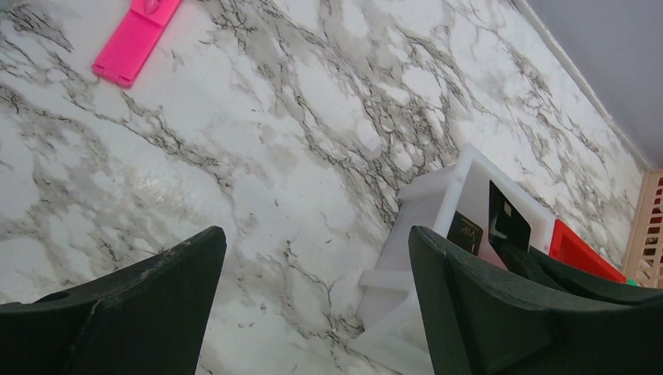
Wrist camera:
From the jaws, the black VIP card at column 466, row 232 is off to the right as seen in the photo.
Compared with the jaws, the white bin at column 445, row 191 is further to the right in the image.
